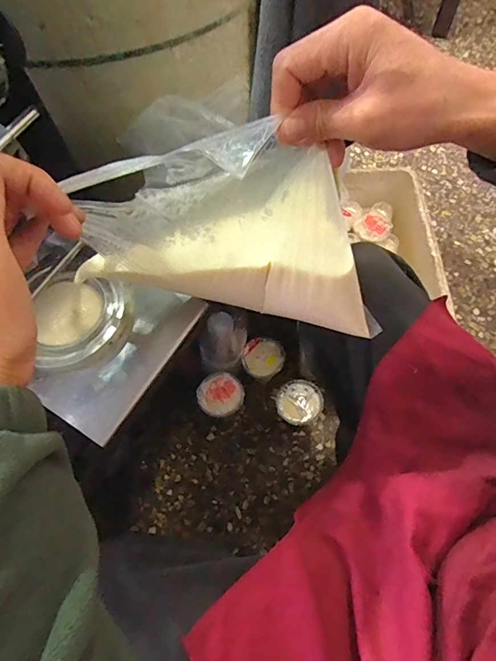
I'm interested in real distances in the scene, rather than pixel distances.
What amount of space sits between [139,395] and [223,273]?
14.7 cm

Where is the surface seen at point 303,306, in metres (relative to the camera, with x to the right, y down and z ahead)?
(0.053, -0.023, 0.415)

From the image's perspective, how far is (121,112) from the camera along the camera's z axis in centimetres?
53.9

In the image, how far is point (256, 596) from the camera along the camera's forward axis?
38.2 centimetres

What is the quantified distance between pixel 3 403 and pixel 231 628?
290 millimetres

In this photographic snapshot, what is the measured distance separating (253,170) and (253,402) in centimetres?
70.3

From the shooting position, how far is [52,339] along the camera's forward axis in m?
0.447

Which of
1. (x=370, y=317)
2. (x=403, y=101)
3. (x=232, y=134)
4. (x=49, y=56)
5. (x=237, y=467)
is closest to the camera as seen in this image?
(x=403, y=101)

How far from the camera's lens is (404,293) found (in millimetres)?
514

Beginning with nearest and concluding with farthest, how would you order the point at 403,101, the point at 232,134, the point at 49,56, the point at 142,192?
1. the point at 403,101
2. the point at 232,134
3. the point at 142,192
4. the point at 49,56

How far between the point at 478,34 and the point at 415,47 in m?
1.678

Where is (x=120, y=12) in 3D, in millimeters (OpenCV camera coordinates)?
(-136, -339, 458)

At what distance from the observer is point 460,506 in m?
0.402

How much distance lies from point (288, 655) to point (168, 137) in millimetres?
572

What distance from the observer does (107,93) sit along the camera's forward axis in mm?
520

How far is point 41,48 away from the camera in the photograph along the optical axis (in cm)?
46.9

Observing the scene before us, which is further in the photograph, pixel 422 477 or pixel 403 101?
pixel 422 477

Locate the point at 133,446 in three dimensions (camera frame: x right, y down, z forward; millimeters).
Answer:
(-248, 251, 927)

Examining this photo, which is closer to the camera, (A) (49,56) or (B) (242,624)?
(B) (242,624)

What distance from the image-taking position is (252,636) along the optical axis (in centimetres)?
36.9

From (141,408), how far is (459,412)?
67.4cm

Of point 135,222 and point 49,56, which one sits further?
point 49,56

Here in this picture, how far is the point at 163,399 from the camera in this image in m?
0.959
